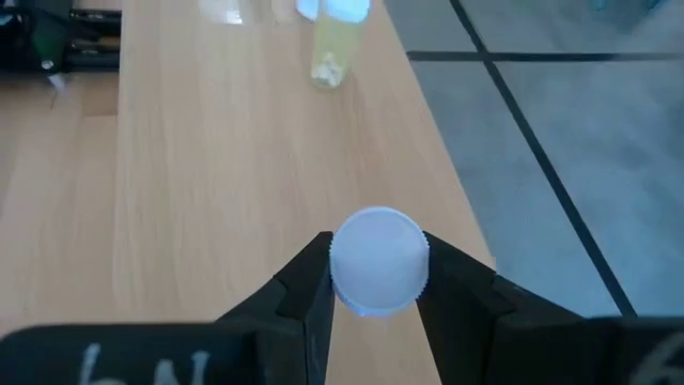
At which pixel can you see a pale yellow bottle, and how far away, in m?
(328, 52), 0.220 m

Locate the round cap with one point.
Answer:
(333,266)

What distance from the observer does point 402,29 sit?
1.859 metres

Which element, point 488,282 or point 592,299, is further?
point 592,299

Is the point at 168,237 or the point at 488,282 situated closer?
the point at 488,282

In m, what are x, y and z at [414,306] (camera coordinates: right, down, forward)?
(0.038, 0.061, 0.178)

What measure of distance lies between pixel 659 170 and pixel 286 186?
93.32 inches

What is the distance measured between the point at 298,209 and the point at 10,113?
13.37 inches

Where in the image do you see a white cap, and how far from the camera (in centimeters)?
[378, 260], 9.1 centimeters

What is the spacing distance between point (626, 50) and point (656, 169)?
0.983 meters

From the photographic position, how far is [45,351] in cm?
3.4

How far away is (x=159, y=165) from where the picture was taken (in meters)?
0.184

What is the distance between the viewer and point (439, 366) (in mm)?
83

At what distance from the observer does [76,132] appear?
0.336 meters

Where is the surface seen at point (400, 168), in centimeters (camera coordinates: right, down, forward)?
(3.7, -1.3, 21.7)

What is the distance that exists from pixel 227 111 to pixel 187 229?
0.252 feet

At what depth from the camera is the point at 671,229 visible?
164.0 centimetres

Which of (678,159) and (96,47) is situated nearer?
(96,47)

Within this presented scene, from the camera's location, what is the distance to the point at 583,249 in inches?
57.33

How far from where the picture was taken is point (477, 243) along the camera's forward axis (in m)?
0.203
